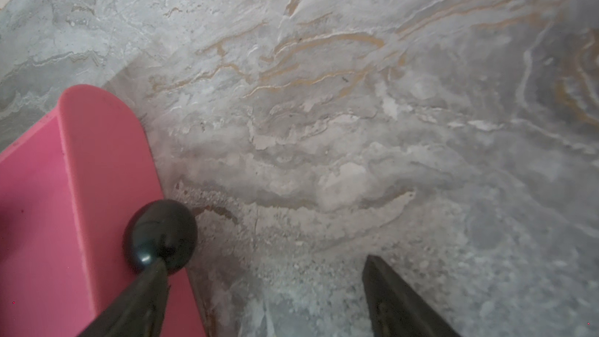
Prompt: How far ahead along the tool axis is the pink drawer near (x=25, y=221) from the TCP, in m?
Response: 0.067 m

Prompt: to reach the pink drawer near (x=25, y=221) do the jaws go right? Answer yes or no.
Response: no

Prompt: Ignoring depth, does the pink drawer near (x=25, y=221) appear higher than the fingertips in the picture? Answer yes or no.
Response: yes

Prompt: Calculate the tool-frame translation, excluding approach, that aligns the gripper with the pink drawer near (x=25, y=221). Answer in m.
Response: 0.175 m to the left / 0.044 m down

